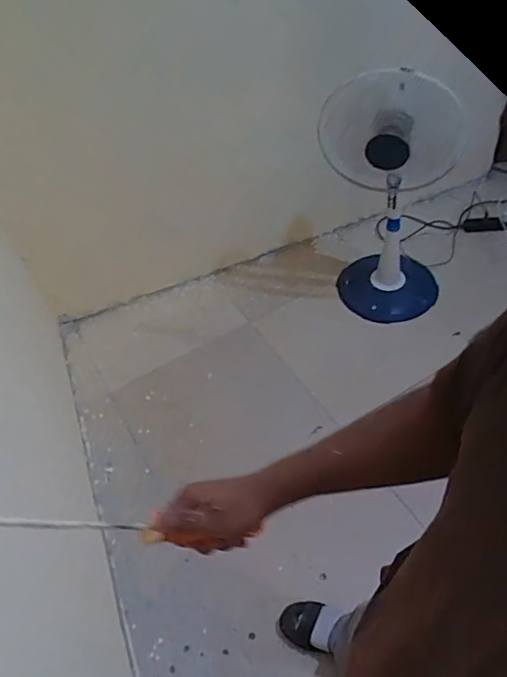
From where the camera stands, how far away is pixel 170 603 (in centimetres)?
146.1

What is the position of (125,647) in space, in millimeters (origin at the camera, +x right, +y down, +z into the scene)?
(-335, 806, 1410)

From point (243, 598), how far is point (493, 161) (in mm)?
1870

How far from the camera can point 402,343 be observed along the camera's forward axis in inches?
74.49

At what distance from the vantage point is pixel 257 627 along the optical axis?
1.397 meters

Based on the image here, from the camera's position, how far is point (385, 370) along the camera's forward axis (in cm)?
187.5

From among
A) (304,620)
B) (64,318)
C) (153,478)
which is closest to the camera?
(304,620)

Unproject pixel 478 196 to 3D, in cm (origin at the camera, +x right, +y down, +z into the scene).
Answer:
(88.9, -56.2, 213.6)

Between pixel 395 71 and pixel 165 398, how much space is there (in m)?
1.264

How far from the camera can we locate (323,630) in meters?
1.360

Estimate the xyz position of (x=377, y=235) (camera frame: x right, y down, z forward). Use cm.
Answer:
(49.1, -40.6, 213.4)

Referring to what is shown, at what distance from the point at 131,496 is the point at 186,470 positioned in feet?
0.633

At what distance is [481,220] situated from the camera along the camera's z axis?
2.091 m

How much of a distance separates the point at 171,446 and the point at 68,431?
1.128 feet

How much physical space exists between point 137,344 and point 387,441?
5.540 ft

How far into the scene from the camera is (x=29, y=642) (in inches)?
53.27

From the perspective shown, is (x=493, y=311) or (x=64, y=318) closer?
(x=493, y=311)

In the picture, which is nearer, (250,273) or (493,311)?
(493,311)

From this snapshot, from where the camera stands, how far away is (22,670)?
1.309 m

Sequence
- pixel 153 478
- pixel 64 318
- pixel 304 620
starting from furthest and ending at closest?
pixel 64 318
pixel 153 478
pixel 304 620

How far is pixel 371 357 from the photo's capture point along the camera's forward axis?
74.74 inches

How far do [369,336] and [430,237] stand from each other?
54.2 cm

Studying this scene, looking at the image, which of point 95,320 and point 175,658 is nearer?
point 175,658
